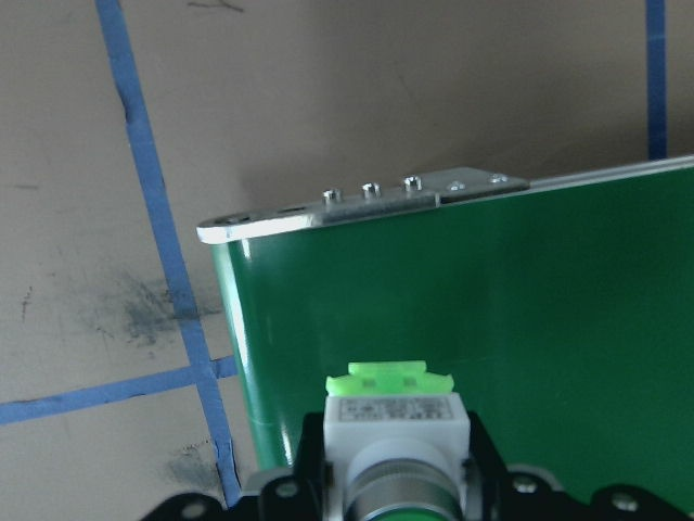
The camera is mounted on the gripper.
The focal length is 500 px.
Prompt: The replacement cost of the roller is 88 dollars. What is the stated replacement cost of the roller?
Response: The replacement cost of the roller is 88 dollars.

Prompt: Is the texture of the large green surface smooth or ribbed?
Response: Smooth

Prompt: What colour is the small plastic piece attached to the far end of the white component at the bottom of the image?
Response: Bright green

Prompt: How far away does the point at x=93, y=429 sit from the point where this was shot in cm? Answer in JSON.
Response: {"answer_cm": 25.1}

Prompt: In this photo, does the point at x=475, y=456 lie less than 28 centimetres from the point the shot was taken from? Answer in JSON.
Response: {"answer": true}

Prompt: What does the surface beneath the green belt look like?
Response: It is a plain greyish-brown surface with strips of blue tape and some dark smudges.

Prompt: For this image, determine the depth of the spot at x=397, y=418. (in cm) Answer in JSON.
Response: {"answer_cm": 12.7}

